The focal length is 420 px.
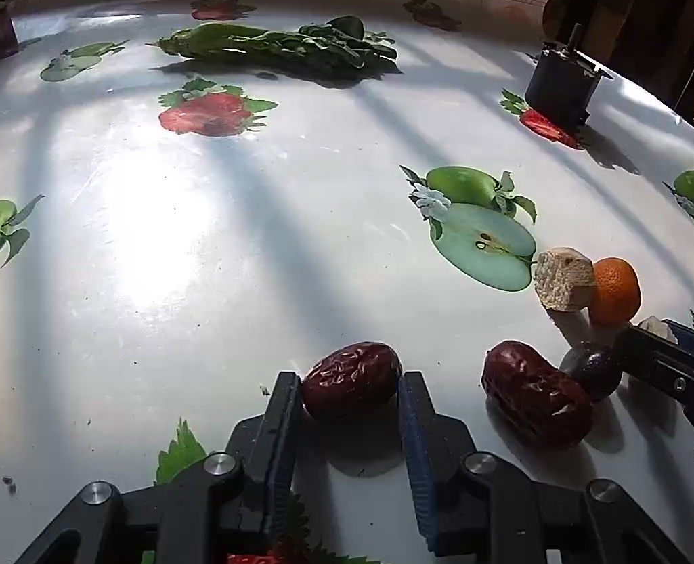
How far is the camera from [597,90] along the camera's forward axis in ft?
1.242

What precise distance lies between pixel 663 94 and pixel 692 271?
1416mm

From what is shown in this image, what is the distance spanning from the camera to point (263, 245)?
0.547 ft

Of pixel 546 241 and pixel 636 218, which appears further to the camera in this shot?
pixel 636 218

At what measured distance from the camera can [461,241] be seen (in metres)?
0.187

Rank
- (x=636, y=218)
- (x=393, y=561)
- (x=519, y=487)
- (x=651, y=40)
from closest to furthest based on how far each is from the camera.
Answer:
1. (x=519, y=487)
2. (x=393, y=561)
3. (x=636, y=218)
4. (x=651, y=40)

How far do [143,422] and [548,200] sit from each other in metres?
0.232

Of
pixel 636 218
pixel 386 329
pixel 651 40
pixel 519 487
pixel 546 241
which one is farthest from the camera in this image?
pixel 651 40

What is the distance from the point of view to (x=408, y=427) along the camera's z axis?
4.06 inches

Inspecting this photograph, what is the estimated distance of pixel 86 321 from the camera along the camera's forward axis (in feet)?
0.431

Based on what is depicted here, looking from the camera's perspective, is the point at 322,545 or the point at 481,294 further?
the point at 481,294

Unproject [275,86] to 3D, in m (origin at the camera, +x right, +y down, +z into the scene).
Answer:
(-0.050, -0.135, 0.262)

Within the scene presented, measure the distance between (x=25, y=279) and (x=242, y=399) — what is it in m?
0.110

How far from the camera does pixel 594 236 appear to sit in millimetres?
210

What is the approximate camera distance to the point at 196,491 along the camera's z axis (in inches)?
2.71

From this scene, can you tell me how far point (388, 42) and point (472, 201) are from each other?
245mm

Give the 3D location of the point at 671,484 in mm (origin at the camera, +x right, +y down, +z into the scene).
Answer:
(135, 85, 118)

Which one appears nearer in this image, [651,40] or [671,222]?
[671,222]

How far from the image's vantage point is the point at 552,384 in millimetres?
116

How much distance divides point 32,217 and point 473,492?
0.689ft

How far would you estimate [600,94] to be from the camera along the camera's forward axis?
1.231ft

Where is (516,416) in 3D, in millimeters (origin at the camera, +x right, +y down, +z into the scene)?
(54, 43, 120)

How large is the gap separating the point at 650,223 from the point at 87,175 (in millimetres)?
352
